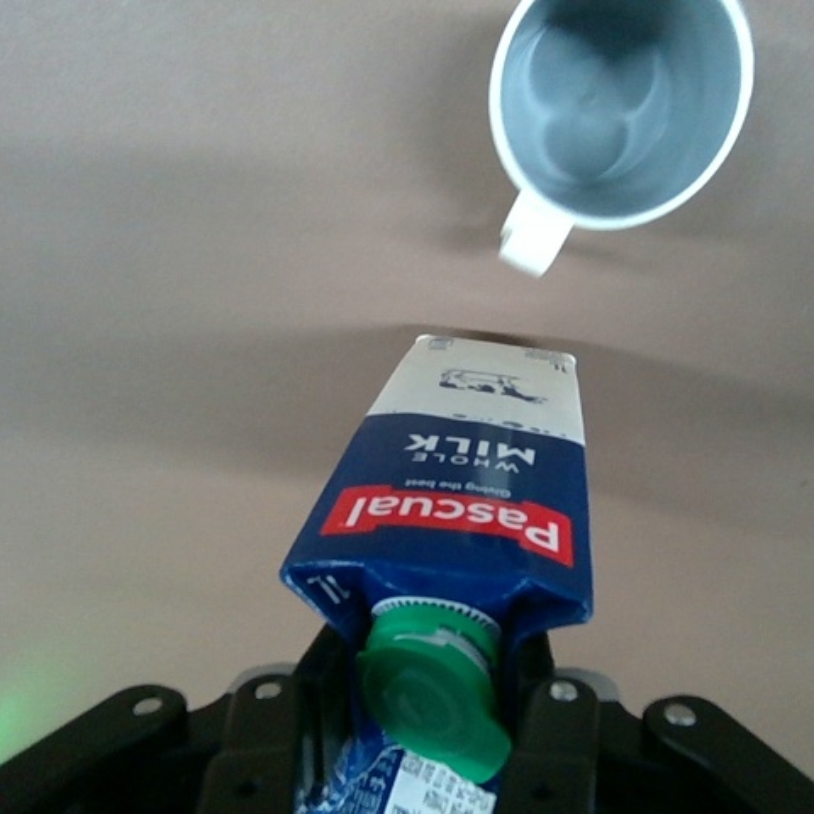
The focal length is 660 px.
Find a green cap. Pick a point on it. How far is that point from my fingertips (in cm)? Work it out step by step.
Where the fingertips would meet: pixel (437, 662), depth ~ 16.4 cm
Green cap: pixel (433, 680), depth ~ 12.9 cm
Ahead = object depth - fingertip depth = 12.9 - 16.4 = -3.5 cm
Right of the fingertips ~ 0.1 cm
Down from the fingertips ~ -1.0 cm
Distance = sqrt(ahead**2 + right**2 + down**2) = sqrt((-3.5)**2 + 0.1**2 + (-1.0)**2) = 3.6 cm
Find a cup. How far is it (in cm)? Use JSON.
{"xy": [623, 105], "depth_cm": 28.9}
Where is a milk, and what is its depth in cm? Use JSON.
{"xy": [448, 509], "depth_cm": 15.6}
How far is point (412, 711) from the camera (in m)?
0.133
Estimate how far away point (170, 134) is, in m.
0.308
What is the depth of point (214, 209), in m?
0.321
